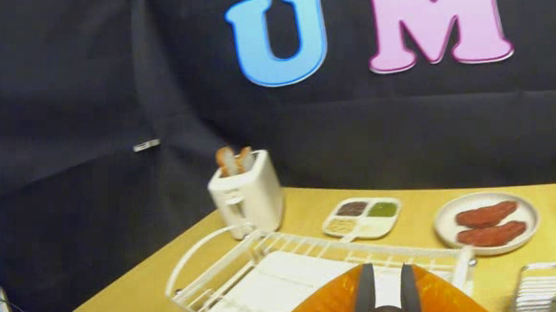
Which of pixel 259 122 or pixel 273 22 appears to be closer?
pixel 273 22

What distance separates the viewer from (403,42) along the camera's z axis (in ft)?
2.069

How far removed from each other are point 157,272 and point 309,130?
1.906 feet

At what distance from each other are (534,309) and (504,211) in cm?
27.4

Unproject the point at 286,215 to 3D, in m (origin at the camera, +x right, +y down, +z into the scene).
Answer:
(0.014, 0.166, 0.766)

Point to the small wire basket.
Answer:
(545, 300)

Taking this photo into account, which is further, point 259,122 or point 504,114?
point 259,122

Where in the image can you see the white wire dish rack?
(221, 266)

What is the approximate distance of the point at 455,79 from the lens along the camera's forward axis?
606 mm

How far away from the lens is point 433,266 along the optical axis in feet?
1.348

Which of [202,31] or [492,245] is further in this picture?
[202,31]

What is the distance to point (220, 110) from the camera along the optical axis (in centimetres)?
96.2

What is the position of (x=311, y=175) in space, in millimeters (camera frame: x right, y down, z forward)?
(96, 63, 895)

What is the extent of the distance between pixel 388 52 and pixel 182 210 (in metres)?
0.922

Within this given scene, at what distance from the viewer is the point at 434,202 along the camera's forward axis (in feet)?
2.003

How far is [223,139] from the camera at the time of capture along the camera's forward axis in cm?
101.3

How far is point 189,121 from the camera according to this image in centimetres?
104.2

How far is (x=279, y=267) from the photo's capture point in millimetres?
554

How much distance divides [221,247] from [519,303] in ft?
2.017
